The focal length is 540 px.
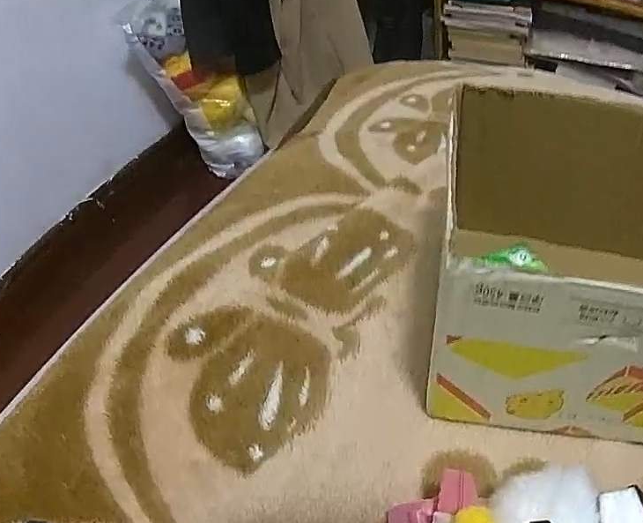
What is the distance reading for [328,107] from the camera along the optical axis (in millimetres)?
593

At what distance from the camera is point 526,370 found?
21.5cm

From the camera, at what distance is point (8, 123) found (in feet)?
3.00

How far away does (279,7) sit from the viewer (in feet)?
3.52

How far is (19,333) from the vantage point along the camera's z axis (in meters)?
1.00

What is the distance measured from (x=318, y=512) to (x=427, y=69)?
1.874ft

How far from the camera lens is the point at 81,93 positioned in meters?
1.05

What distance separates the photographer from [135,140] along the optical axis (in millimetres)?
1235

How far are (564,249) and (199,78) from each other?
959mm

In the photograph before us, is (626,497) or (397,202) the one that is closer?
(626,497)

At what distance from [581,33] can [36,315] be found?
1345 millimetres

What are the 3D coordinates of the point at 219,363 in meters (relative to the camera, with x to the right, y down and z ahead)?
(-0.058, 0.057, 0.302)

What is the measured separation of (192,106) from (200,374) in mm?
988

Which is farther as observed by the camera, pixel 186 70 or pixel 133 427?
pixel 186 70

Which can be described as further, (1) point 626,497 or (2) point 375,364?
(2) point 375,364

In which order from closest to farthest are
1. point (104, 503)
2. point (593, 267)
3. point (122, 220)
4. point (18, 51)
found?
point (104, 503)
point (593, 267)
point (18, 51)
point (122, 220)

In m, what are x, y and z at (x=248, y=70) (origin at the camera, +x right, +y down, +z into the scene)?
(-0.147, -0.414, 1.109)

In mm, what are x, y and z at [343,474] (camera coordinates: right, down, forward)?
(11, 98, 238)

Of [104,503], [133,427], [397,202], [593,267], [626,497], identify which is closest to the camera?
[626,497]

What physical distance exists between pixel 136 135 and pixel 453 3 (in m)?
0.78

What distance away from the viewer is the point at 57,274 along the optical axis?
1.08 meters

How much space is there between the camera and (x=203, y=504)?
0.794 ft

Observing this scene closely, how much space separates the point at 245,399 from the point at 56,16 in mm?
1007
